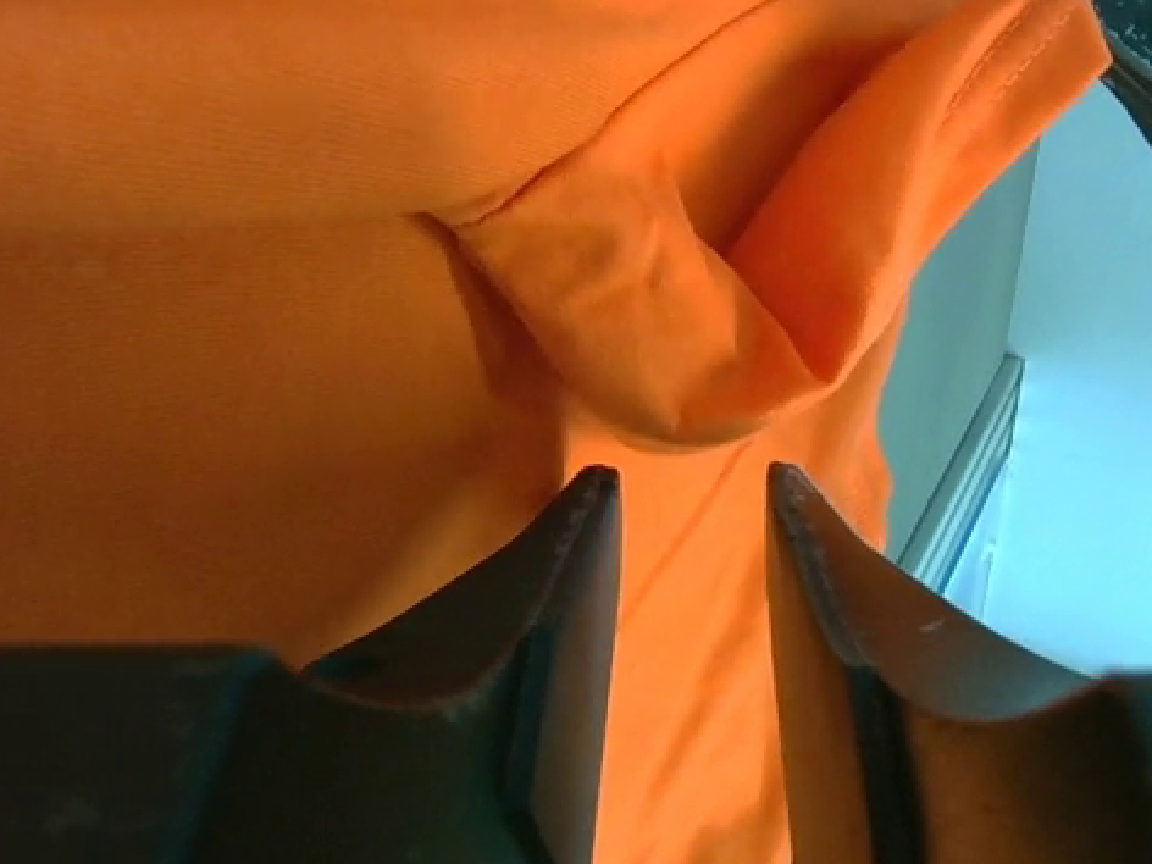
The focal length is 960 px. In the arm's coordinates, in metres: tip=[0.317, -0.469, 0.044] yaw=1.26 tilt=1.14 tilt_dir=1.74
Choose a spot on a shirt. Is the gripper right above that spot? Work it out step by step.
Shirt: pixel (672, 325)
Going straight down, the gripper lands at: (576, 453)
Error right in the picture ≈ -0.003 m
Error up in the picture ≈ 0.028 m
Picture right, in the arm's axes = (cos(yaw), sin(yaw)) = (cos(1.26), sin(1.26)) = (0.306, 0.952)
Picture up, in the arm's axes = (-sin(yaw), cos(yaw)) = (-0.952, 0.306)
Move = error right × picture right + error up × picture up = -0.003 × (0.306, 0.952) + 0.028 × (-0.952, 0.306) = (-0.028, 0.006) m
New position = tip + move = (0.317, -0.469) + (-0.028, 0.006) = (0.289, -0.463) m
Distance to move = √((-0.028)² + 0.006²) = 0.029 m
Lined up (within 0.02 m)? 0.029 ≥ 0.02, so no
